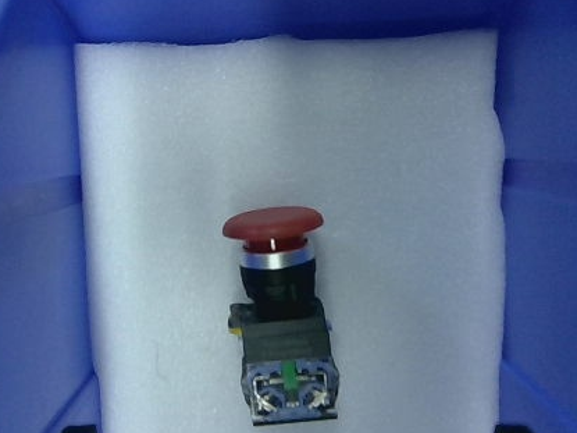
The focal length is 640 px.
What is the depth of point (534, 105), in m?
0.230
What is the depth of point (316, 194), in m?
0.265
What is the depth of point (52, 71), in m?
0.239
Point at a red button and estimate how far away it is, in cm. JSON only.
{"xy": [267, 230], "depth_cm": 23.0}
